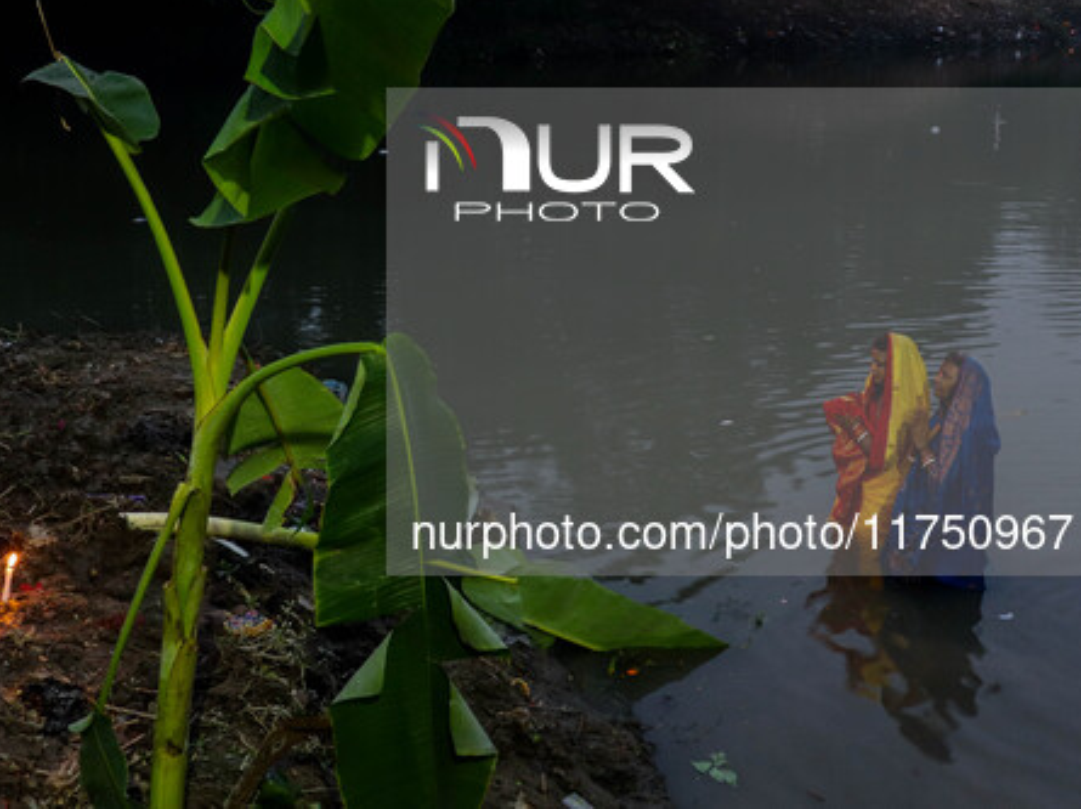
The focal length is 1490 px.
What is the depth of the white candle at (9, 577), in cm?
373.4
